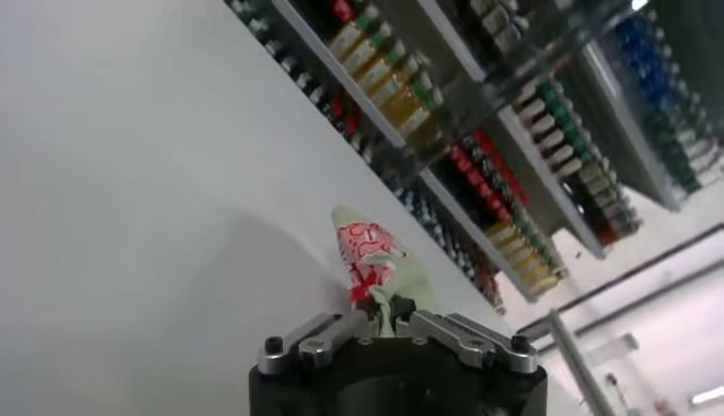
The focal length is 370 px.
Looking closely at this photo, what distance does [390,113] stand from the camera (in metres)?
1.36

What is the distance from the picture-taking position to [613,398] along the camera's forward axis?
139.9 centimetres

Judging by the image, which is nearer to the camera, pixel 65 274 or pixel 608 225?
pixel 65 274

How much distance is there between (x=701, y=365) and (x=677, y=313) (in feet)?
1.90

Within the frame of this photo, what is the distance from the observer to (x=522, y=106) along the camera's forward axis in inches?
54.27

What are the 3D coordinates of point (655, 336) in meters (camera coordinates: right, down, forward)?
(2.067, 0.860, 2.603)

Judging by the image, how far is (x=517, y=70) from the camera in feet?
3.93

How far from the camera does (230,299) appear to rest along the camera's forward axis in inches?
8.59

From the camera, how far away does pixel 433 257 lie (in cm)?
61.7

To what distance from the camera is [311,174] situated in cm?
39.7

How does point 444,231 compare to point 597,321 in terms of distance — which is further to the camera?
point 597,321

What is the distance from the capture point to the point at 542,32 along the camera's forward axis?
124.9 cm

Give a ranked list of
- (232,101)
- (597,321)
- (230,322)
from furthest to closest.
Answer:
1. (597,321)
2. (232,101)
3. (230,322)

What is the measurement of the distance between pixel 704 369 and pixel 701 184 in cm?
203.6

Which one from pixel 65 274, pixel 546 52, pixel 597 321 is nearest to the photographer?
pixel 65 274

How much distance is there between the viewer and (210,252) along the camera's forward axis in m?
0.23

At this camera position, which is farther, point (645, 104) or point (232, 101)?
point (645, 104)

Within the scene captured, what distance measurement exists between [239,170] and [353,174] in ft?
0.74

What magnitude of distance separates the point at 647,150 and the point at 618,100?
0.26 meters

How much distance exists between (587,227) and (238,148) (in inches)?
66.14

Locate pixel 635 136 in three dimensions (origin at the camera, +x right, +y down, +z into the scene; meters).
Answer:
(1.051, -0.300, 1.422)

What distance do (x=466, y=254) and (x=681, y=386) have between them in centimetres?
244.4

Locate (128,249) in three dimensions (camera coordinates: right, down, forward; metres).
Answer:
(-0.116, 0.017, 0.184)
